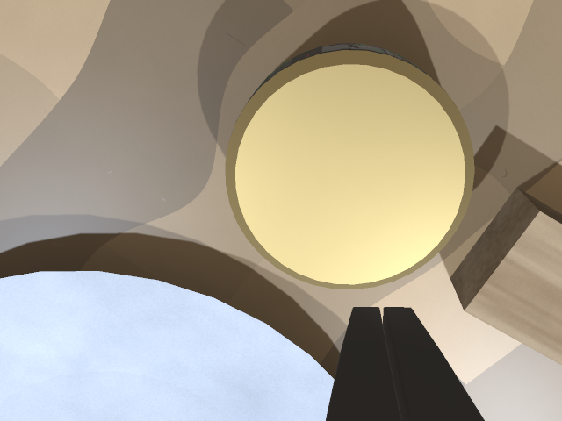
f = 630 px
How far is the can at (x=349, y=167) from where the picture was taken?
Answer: The can at (x=349, y=167) sits about 20.8 cm away.
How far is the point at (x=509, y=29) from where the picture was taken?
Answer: The point at (x=509, y=29) sits about 22.3 cm away.
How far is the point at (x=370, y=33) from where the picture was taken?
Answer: The point at (x=370, y=33) sits about 22.7 cm away.
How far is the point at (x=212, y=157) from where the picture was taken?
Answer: The point at (x=212, y=157) sits about 24.6 cm away.
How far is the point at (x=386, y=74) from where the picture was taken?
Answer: The point at (x=386, y=74) sits about 19.7 cm away.
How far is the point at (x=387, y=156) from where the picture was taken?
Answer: The point at (x=387, y=156) sits about 20.6 cm away.
